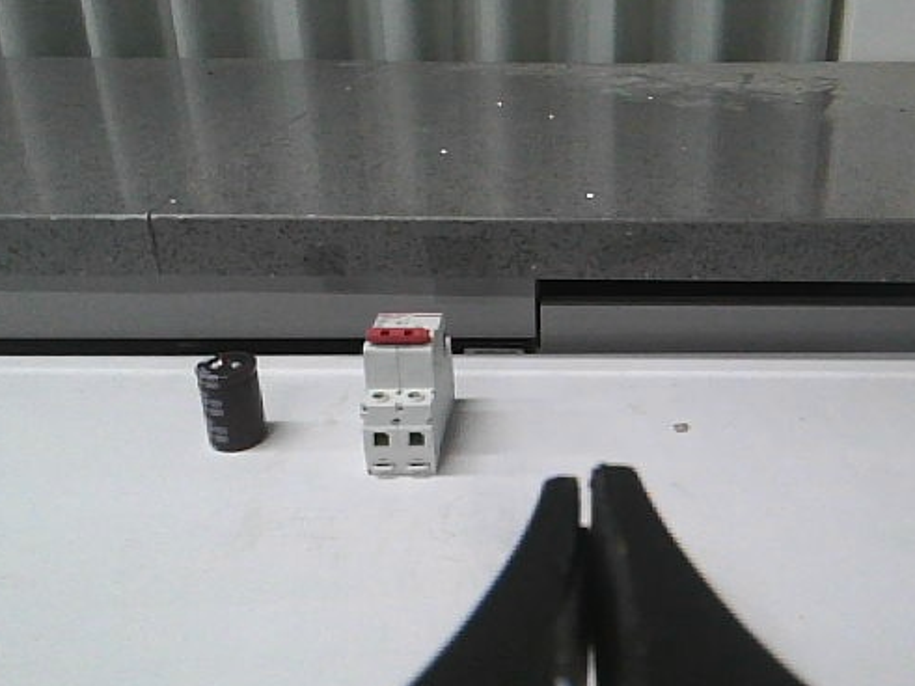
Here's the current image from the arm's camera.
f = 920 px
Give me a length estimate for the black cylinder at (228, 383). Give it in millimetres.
Looks like 53 millimetres.
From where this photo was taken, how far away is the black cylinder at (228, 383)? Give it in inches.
Roughly 19 inches from the viewpoint.
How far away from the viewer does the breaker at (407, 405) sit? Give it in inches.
Roughly 18 inches.
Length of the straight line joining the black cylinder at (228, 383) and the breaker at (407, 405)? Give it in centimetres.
Just about 10 centimetres.
